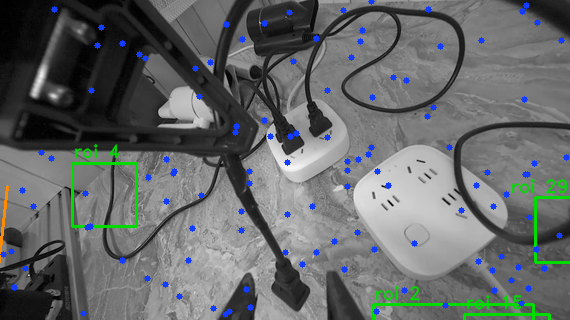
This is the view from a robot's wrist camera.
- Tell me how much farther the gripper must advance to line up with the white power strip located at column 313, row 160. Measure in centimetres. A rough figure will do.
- 17 centimeters
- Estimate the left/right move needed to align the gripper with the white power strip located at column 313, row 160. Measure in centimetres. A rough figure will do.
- Right: 2 centimeters
